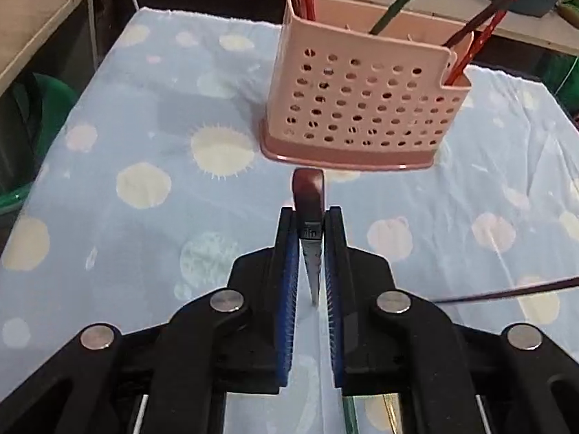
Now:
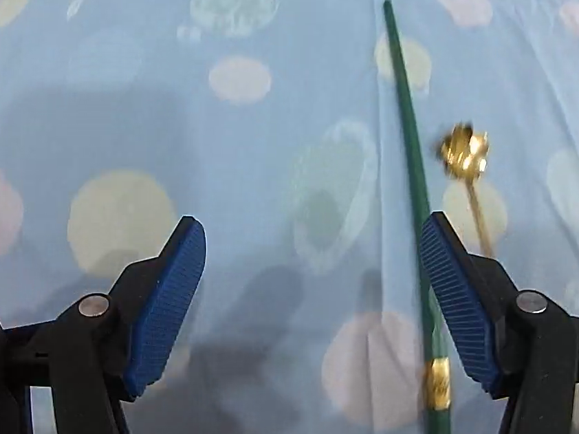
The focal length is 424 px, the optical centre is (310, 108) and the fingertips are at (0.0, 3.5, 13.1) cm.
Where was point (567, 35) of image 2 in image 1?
[477, 248]
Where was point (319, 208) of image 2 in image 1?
[282, 415]
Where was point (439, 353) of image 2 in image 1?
out of view
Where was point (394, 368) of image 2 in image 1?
out of view
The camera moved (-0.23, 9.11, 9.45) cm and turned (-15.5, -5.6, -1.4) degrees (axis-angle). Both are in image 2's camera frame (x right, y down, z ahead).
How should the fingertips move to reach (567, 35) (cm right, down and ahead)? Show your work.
Match in image 1: (477, 248)
Lens distortion: too large to triangulate
Estimated depth ≈ 27.0 cm
Right of the camera ≈ 19.1 cm
Down from the camera ≈ -5.4 cm
From the fingertips = (right, down, depth) - fingertips = (19.1, -5.4, 27.0) - (0.0, 3.5, 13.1) = (19.1, -8.9, 13.9) cm
If I closed now, would that point be between the fingertips? no
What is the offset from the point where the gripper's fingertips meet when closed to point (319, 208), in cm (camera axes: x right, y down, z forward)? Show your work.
Match in image 1: (282, 415)
Lens distortion: too large to triangulate
Estimated depth ≈ 17.2 cm
Right of the camera = (x - centre x) · depth / focal length = (319 - 310) · 17.2 / 424 = 0.4 cm
Down from the camera = (y - centre y) · depth / focal length = (208 - 108) · 17.2 / 424 = 4.1 cm
From the fingertips = (right, down, depth) - fingertips = (0.4, 4.1, 17.2) - (0.0, 3.5, 13.1) = (0.4, 0.6, 4.1) cm
If I closed now, would that point be between the fingertips? no
